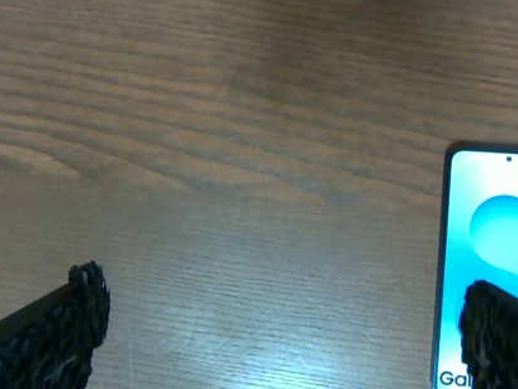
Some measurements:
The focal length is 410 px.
Robot, is the phone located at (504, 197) under 400 mm from your finger tips? Answer: yep
